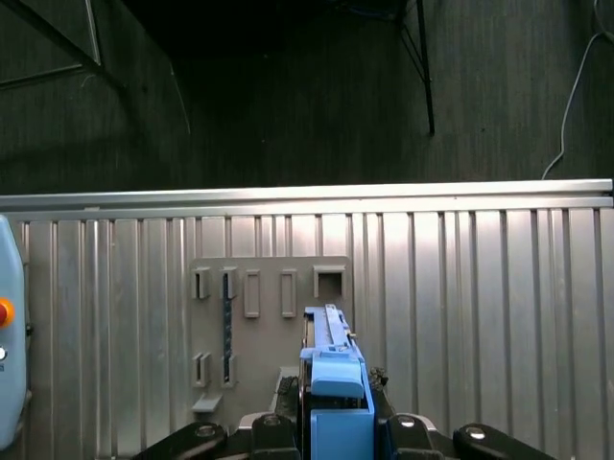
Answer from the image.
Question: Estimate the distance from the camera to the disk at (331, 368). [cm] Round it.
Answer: 13 centimeters

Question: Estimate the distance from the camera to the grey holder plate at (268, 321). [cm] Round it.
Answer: 48 centimeters

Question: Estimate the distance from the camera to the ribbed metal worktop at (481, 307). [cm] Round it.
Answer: 49 centimeters

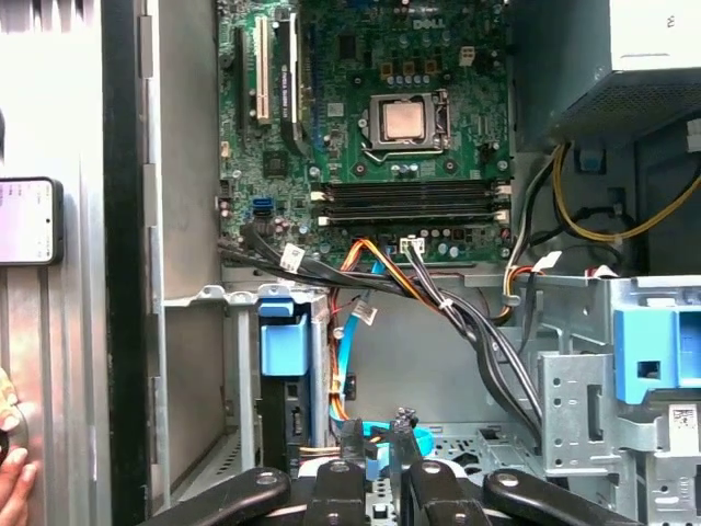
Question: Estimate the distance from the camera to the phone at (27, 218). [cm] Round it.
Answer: 38 centimeters

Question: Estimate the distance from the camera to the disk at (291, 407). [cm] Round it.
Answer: 23 centimeters

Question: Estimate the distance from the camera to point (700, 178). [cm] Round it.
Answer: 28 centimeters

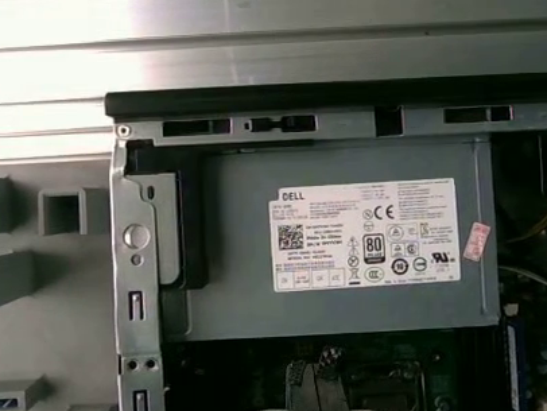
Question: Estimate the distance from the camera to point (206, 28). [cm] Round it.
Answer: 37 centimeters

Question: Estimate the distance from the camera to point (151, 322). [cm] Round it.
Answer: 21 centimeters

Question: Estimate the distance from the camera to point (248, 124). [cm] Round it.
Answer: 21 centimeters

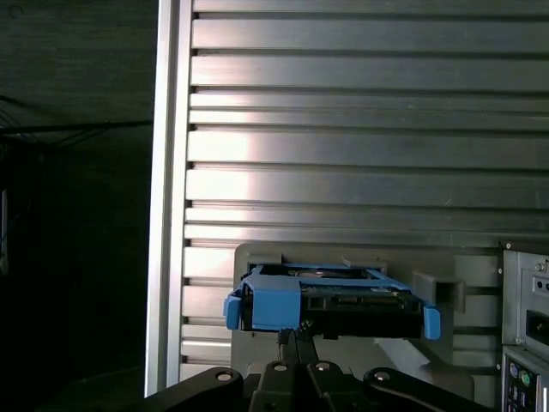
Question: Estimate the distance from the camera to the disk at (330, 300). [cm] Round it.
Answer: 19 centimeters

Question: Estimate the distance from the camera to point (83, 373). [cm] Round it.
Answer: 117 centimeters

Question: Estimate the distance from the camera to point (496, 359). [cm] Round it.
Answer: 33 centimeters

